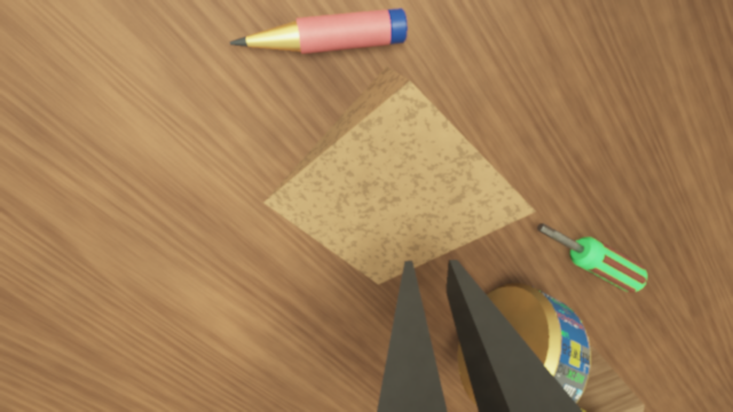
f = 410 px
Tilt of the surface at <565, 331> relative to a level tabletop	59°
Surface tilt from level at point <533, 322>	90°
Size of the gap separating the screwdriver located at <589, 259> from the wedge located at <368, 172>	46 mm
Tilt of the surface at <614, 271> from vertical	84°
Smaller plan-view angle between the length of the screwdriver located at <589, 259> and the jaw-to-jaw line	32°
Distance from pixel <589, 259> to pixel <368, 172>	169 mm
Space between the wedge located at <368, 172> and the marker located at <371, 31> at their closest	11 mm
